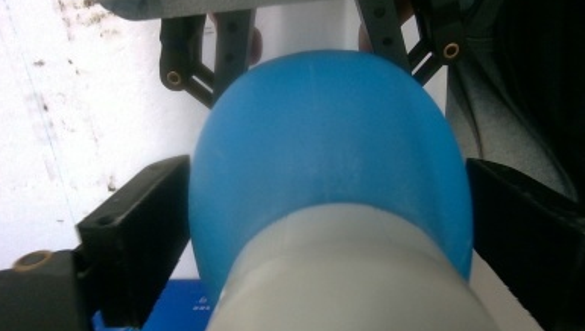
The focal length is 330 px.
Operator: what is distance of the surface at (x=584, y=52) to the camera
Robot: 250 mm.
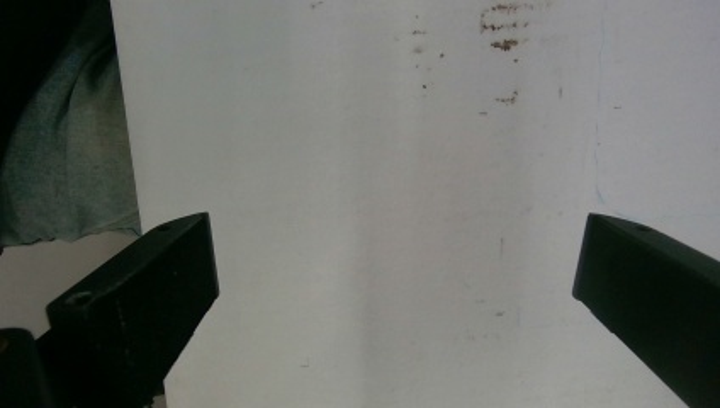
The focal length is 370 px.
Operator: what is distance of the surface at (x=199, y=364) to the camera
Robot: 253 mm.
